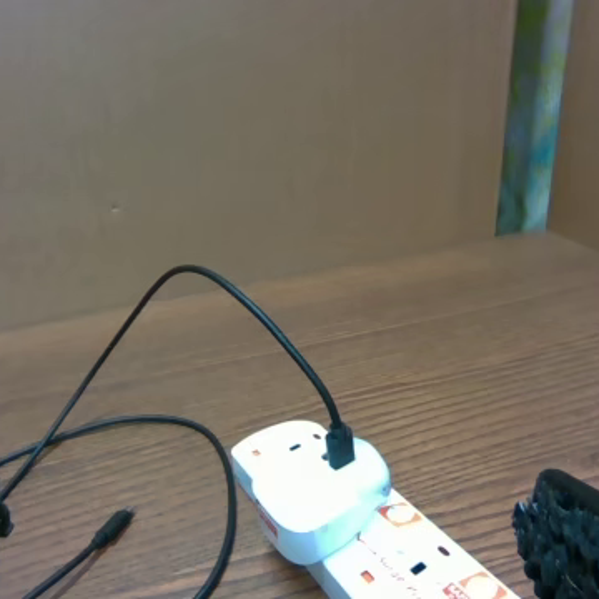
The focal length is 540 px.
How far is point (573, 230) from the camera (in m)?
0.676
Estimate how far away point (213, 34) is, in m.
0.543
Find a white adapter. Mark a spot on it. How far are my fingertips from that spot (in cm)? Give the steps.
Where the fingertips would meet: at (268, 495), depth ≈ 9.5 cm
White adapter: at (316, 501), depth ≈ 26.3 cm
Forward = object depth - fingertip depth = 26.3 - 9.5 = 16.8 cm
Right of the fingertips ≈ 2.3 cm
Down from the fingertips ≈ 6.5 cm
Total distance = sqrt(forward^2 + right^2 + down^2) = sqrt(16.8^2 + 2.3^2 + 6.5^2) = 18.2 cm
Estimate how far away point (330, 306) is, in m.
0.571
